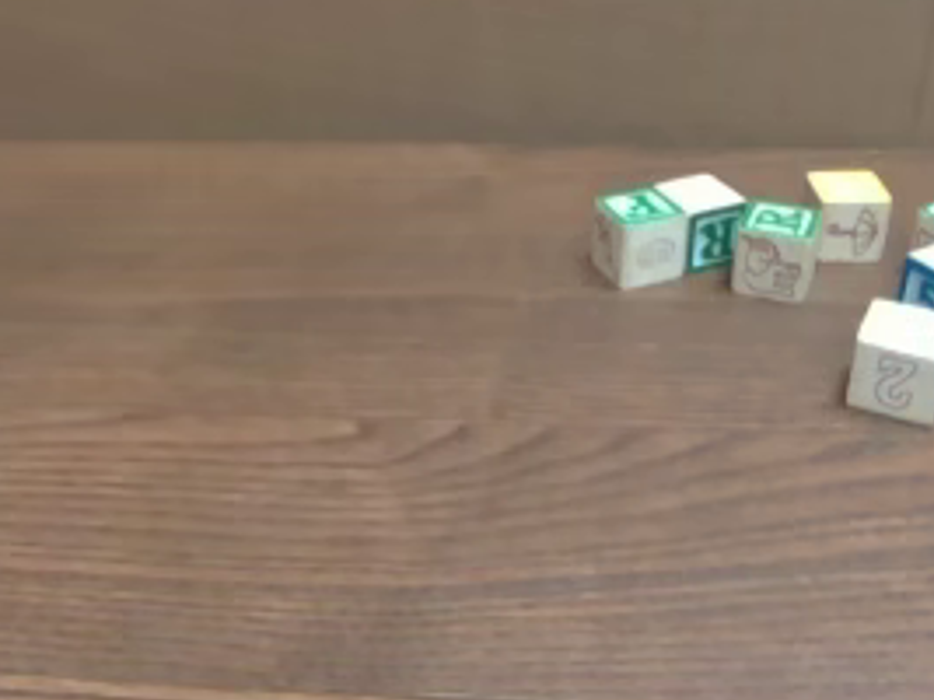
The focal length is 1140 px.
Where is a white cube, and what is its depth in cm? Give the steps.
Position in the image: (904, 337)
Opposite edges: (892, 415), (914, 305)
Size in the image = sqrt((914 - 892)^2 + (415 - 305)^2) = 112 px
True size: about 3.9 cm
Depth = focal length * true size / size in the image = 1140 * 3.9 / 112 = 39.7 cm
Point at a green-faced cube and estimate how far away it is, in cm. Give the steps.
Position in the image: (774, 267)
Opposite edges: (770, 300), (781, 203)
Size in the image = sqrt((781 - 770)^2 + (300 - 203)^2) = 98 px
True size: about 4.0 cm
Depth = focal length * true size / size in the image = 1140 * 4.0 / 98 = 46.5 cm
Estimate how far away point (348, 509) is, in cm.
36.6
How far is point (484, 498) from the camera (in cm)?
36.8
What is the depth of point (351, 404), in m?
0.416
